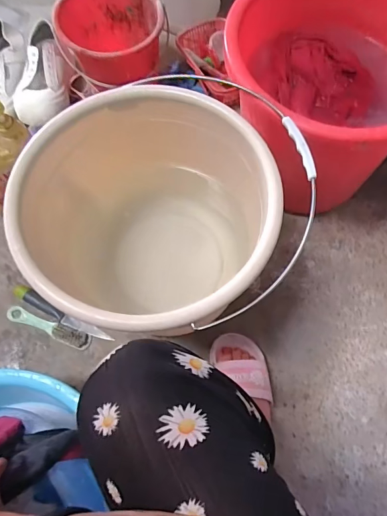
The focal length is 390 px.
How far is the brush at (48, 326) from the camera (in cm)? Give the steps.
Edge pixels: (7, 310), (89, 345)
Actual size across the view ≈ 15.9 cm
Size in the image = sqrt((89 - 7)^2 + (345 - 310)^2) = 89 px
Depth = focal length * actual size / size in the image = 390 * 15.9 / 89 = 69.7 cm
